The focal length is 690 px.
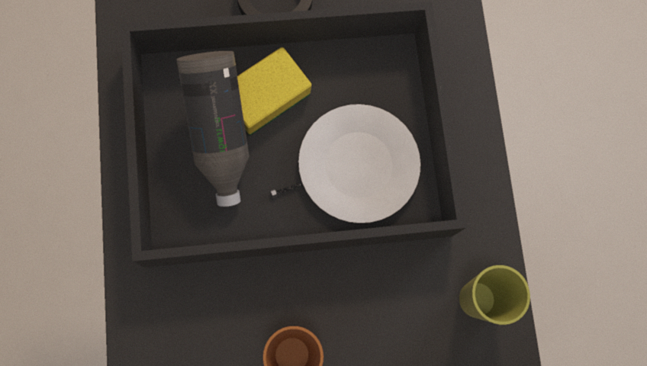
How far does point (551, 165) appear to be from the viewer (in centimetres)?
178.1

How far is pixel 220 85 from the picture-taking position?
810 millimetres

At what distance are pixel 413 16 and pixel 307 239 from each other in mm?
332

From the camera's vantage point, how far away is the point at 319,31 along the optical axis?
3.043 feet

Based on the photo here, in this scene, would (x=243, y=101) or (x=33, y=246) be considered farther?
(x=33, y=246)

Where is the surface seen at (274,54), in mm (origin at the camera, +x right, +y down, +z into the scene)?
(-65, -169, 908)

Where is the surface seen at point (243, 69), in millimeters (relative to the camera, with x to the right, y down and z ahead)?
(-110, -154, 940)

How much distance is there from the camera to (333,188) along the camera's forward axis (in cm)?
90.6

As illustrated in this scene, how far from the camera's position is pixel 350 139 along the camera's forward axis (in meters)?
0.92

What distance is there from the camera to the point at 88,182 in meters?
1.70

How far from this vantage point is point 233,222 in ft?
2.93

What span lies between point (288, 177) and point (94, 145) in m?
0.97

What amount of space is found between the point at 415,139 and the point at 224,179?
26.5 centimetres

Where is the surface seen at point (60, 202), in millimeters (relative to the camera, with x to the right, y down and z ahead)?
(-642, 47, 1685)

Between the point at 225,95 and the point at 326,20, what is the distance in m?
0.18

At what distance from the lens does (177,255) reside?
809mm

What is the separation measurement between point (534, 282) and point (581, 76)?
1.874ft

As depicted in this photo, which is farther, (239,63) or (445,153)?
(239,63)

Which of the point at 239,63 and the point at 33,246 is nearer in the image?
the point at 239,63

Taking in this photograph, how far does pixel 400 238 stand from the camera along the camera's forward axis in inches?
34.19

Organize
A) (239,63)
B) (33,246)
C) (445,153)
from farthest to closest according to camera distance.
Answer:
(33,246)
(239,63)
(445,153)

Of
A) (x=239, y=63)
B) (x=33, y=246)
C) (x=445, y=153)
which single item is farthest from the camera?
(x=33, y=246)

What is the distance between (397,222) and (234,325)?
9.74 inches
